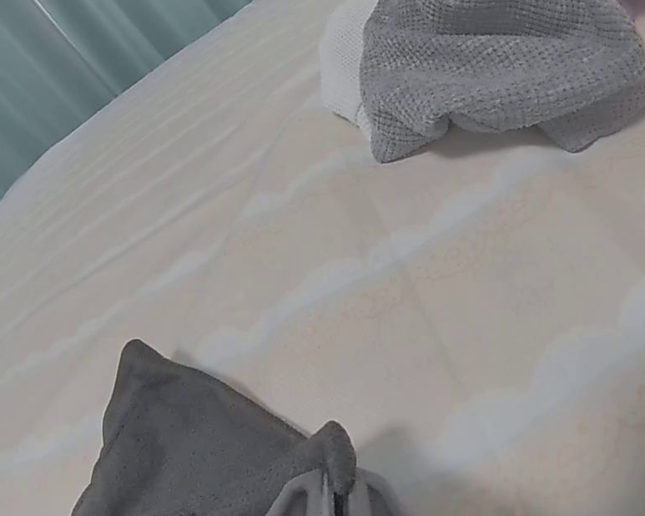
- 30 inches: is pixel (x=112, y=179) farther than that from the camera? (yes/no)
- no
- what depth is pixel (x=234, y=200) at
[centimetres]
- Somewhere near 25.7 centimetres.
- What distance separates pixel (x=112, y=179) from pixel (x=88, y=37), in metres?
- Close to 1.047 metres.
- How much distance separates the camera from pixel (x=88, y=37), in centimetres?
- The depth is 115.8 centimetres.
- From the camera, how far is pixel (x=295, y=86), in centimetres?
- It's about 33.6 centimetres away.
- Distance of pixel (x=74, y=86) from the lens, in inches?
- Maybe 49.2 inches.
